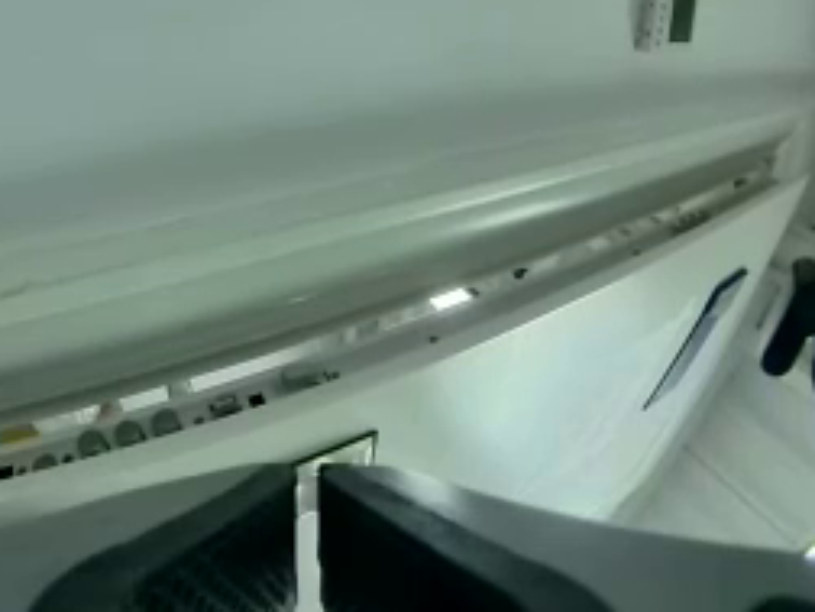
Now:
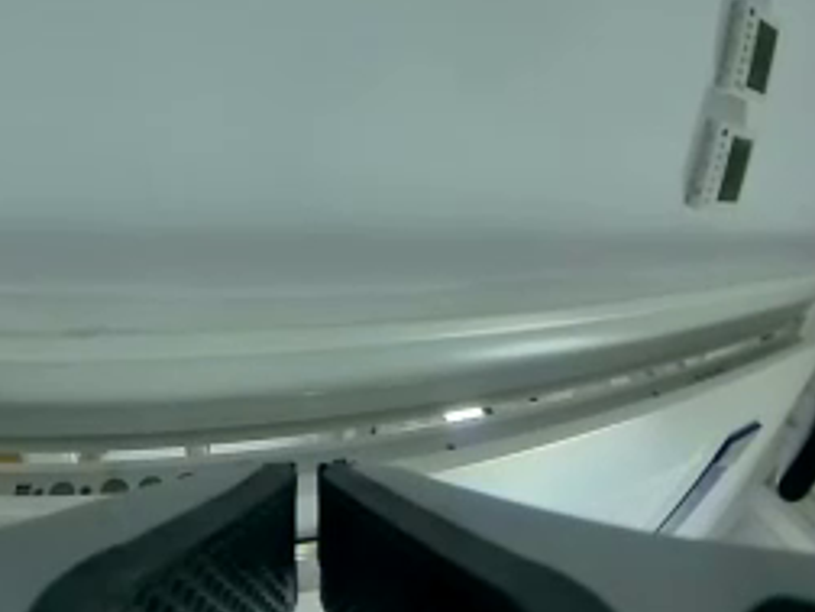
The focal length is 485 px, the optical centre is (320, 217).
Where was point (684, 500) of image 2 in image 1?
[680, 354]
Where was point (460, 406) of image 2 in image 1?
[445, 290]
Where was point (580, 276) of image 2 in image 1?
[538, 138]
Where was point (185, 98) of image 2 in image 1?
[71, 20]
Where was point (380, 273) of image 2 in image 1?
[322, 166]
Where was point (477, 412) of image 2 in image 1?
[462, 295]
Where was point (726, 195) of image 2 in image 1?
[677, 36]
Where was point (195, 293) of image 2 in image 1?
[131, 224]
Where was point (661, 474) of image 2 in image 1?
[653, 334]
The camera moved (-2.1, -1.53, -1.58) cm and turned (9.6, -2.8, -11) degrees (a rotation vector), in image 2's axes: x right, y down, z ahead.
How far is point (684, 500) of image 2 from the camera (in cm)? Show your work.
Same point in image 1: (680, 354)
Lens distortion: too large to triangulate
Depth by eye ~ 53.3 cm
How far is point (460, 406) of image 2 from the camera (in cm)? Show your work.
Same point in image 1: (445, 290)
Lens distortion: too large to triangulate
Depth by eye ~ 33.9 cm
